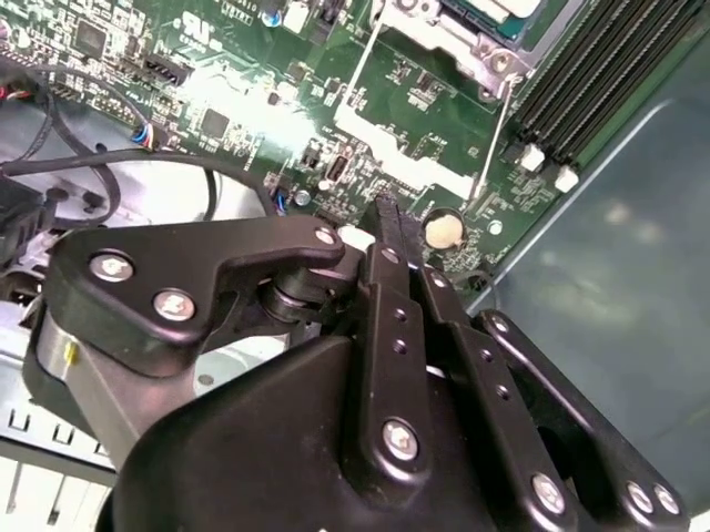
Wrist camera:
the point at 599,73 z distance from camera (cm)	18.6
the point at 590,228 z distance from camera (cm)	19.4
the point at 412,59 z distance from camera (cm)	18.6
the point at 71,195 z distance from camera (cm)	24.0
